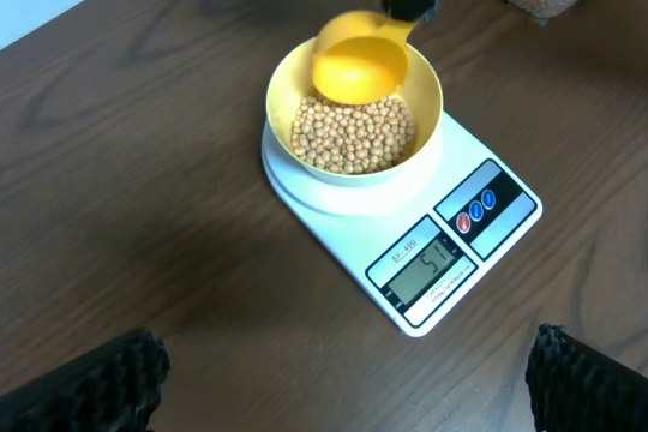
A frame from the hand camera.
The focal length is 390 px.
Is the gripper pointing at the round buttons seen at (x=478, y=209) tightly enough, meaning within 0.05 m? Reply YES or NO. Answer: NO
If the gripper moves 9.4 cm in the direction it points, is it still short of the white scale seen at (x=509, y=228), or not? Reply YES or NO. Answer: YES
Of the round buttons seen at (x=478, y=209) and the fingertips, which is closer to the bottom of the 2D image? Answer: The fingertips are closer to the bottom edge than the round buttons seen at (x=478, y=209).
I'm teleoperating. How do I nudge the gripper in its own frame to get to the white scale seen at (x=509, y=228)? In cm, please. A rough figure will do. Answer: The fingertips will meet the white scale seen at (x=509, y=228) after a gripper-frame move of 12 cm right, 7 cm down and 19 cm forward.
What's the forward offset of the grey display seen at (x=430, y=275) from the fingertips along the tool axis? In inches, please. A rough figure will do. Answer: 7 in ahead.
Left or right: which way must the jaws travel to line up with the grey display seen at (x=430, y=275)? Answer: Going by the photo, right.
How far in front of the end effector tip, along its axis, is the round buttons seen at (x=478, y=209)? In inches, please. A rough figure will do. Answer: Roughly 8 in ahead of the tips.
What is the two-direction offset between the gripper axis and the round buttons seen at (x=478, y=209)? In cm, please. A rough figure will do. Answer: Move the gripper 10 cm right and 6 cm down.
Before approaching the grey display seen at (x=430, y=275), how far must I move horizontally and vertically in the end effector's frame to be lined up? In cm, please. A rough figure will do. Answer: The in-plane displacement from the gripper axis to the grey display seen at (x=430, y=275) amounts to 6 cm right and 9 cm down.
